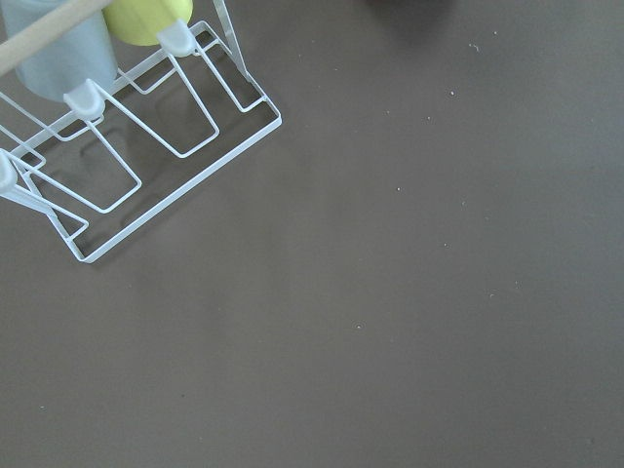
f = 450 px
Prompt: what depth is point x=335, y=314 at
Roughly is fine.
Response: 0.40 m.

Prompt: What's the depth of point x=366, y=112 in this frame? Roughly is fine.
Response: 0.44 m.

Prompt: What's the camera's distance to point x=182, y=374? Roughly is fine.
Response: 0.40 m.

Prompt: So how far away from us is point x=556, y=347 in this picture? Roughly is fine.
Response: 0.40 m.

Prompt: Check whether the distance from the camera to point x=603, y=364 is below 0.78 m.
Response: Yes.

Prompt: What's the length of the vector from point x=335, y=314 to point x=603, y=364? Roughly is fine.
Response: 0.24 m.

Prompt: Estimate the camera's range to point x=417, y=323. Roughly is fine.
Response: 0.40 m.

